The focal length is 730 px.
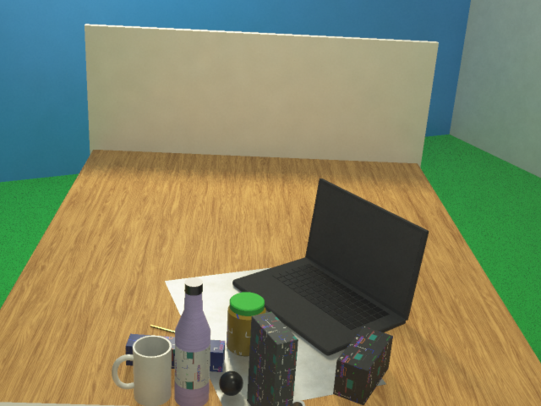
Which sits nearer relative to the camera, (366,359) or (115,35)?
(366,359)

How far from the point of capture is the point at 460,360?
1.433m

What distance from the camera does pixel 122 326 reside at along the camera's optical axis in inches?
57.94

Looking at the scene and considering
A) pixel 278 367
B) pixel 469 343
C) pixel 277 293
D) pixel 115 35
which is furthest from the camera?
pixel 115 35

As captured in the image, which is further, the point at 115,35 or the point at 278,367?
the point at 115,35

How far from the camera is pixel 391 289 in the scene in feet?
5.115

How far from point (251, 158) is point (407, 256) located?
3.303 feet

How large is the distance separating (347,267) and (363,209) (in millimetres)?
148

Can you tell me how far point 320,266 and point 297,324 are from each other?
0.859ft

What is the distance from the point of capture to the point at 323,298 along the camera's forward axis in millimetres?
1596

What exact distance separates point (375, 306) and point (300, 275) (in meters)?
0.199

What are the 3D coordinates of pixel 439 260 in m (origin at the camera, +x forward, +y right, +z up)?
(1.825, 0.422, -0.142)

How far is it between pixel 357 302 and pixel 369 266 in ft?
0.271

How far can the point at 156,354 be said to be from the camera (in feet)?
4.218

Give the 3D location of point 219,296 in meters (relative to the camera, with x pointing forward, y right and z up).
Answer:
(1.602, -0.112, -0.205)

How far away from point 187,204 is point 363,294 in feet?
2.120

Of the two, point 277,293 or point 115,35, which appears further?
point 115,35

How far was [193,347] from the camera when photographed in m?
1.206

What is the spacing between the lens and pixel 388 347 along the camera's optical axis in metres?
1.351

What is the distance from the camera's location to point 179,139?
2.417m

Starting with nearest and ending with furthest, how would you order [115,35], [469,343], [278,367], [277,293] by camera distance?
[278,367] < [469,343] < [277,293] < [115,35]

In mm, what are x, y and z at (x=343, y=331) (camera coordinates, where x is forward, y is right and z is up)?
(1482, 148, -259)

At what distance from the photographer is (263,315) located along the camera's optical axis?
121.8 centimetres
